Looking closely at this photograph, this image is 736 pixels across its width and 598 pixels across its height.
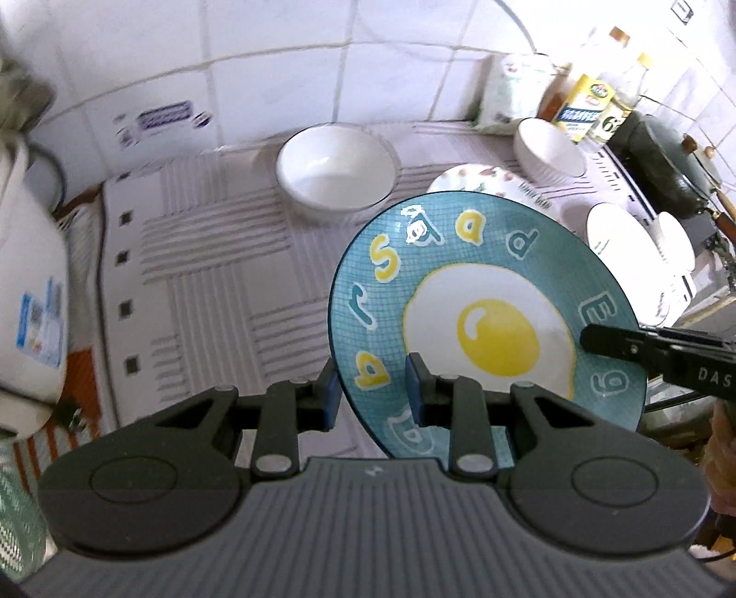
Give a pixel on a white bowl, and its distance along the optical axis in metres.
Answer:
[338,170], 0.360 metres

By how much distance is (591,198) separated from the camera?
18.86 inches

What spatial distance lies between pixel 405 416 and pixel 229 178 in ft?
1.073

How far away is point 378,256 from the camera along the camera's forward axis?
0.609ft

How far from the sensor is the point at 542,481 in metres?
0.051

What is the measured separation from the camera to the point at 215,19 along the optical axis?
0.739 feet

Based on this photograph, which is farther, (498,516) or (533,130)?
(533,130)

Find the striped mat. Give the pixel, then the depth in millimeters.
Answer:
(207, 276), 304 millimeters

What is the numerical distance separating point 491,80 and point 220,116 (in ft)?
1.194

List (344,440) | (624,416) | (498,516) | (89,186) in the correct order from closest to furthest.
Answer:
1. (498,516)
2. (624,416)
3. (344,440)
4. (89,186)

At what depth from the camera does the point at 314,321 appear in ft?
1.008

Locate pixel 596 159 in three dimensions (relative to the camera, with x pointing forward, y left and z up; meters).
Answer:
(0.546, -0.443, 0.246)

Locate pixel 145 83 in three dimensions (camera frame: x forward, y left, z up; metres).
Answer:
(0.247, 0.230, 0.203)

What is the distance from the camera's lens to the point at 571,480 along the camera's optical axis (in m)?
0.049

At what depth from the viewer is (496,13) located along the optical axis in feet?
1.025

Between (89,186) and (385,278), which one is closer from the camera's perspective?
(385,278)

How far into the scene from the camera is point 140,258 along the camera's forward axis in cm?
29.4

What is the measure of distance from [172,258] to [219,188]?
0.314 ft

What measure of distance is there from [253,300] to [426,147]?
297 millimetres
